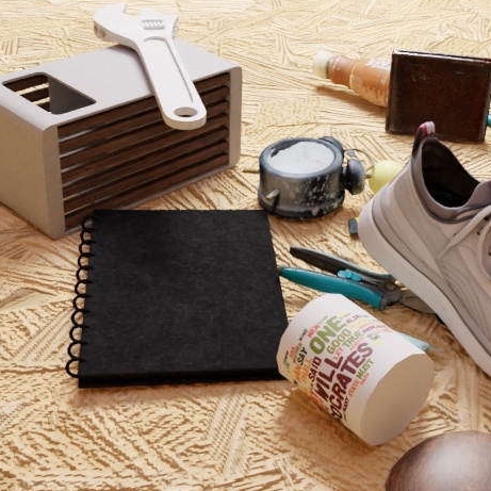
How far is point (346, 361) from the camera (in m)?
0.688
